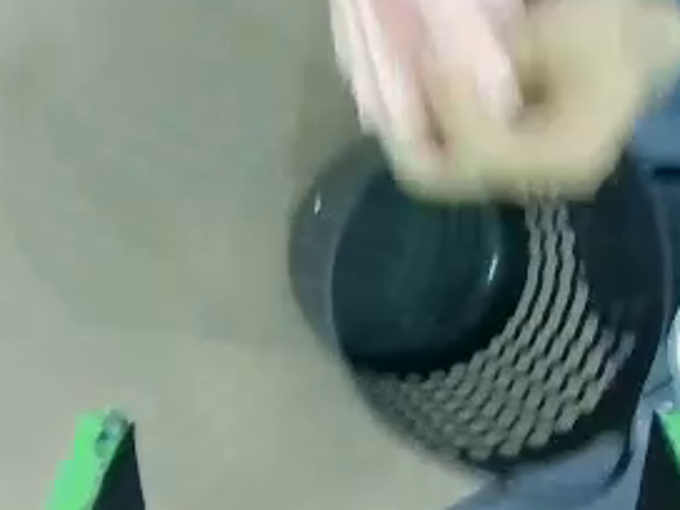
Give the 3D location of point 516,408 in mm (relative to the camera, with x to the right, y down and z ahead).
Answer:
(127, 112, 642)

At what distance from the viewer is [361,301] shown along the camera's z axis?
73.2cm

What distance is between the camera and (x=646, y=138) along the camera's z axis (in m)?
1.913

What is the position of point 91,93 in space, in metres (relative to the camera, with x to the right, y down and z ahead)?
(-0.185, -0.118, 0.647)

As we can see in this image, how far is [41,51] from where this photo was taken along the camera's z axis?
63.1 centimetres

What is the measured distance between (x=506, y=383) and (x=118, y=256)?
30.7cm

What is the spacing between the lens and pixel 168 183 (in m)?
0.674

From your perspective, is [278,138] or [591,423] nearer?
[591,423]

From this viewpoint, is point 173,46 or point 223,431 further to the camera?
point 223,431

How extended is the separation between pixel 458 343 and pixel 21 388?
0.356m

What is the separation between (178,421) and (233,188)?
0.613ft

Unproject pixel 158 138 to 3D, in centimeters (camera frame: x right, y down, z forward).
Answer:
(-13.6, -8.6, 66.7)

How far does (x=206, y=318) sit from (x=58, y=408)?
0.442 ft

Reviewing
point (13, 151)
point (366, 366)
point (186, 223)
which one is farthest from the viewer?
point (366, 366)

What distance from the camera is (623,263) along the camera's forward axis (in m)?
0.632

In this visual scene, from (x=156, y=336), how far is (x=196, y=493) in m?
0.134

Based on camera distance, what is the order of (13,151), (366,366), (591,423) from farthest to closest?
(366,366) > (13,151) > (591,423)

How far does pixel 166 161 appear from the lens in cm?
67.1

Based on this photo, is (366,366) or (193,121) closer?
(193,121)

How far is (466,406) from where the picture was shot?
674 millimetres

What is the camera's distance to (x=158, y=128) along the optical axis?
66.6 cm

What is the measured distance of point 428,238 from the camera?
2.436 ft

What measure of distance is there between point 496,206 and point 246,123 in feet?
0.732
